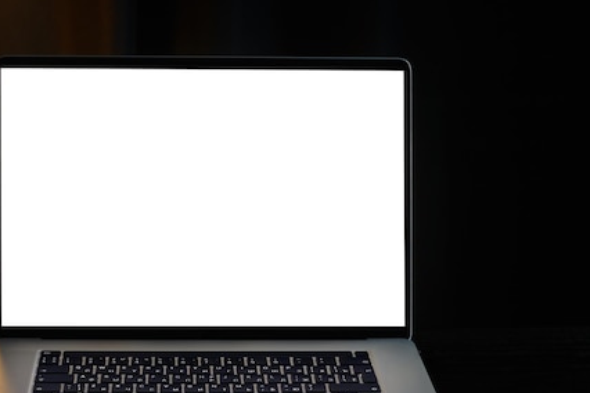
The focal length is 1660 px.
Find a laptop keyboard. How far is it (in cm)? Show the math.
Position in the image: (205, 378)
Edges: (36, 378), (374, 378)
Span in pixels = 374 − 36 = 338 px
True span ≈ 26.6 cm
Distance from the camera = focal length × true span ÷ span in pixels = 1660 × 26.6 ÷ 338 = 130.6 cm
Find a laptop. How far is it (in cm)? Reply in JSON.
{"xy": [204, 273], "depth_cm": 137.4}
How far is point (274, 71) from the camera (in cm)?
135.9
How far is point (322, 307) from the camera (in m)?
1.372
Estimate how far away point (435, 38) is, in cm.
180.9
